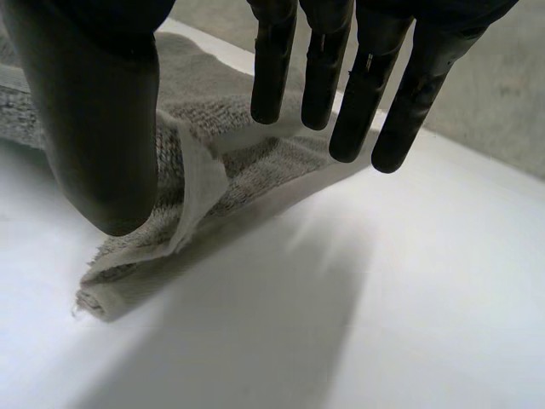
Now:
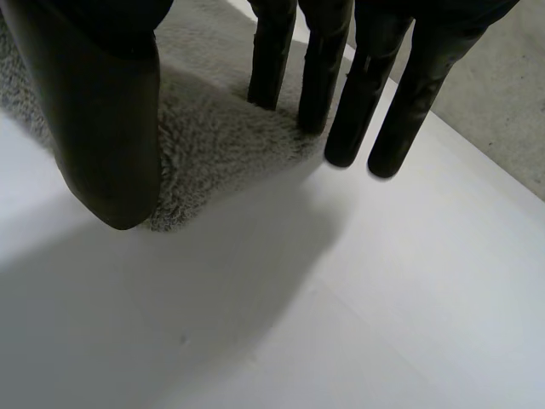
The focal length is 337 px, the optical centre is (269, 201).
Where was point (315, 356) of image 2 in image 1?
[362, 377]
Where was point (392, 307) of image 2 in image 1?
[416, 315]
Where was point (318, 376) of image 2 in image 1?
[369, 394]
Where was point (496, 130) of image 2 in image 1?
[466, 122]
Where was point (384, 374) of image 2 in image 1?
[426, 378]
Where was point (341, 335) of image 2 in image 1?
[379, 352]
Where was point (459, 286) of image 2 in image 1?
[471, 280]
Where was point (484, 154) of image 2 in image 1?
[463, 146]
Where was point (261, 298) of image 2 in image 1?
[302, 338]
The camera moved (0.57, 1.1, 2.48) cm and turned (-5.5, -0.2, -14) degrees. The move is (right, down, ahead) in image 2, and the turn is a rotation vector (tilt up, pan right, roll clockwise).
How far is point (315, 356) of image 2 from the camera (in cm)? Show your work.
In image 1: (362, 377)
Lens distortion: small
With the camera's turn undone = (362, 377) rotated by (5.5, 0.2, 14) degrees = (319, 354)
Disparity in x = 319 - 315 = 4 px, too small to triangulate
Depth by eye ≈ 13.2 cm
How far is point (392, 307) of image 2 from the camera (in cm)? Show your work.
In image 1: (416, 315)
Lens distortion: small
With the camera's turn undone = (416, 315) rotated by (5.5, 0.2, 14) degrees = (386, 311)
Disparity in x = 386 - 392 = -6 px, too small to triangulate
Depth by eye ≈ 17.1 cm
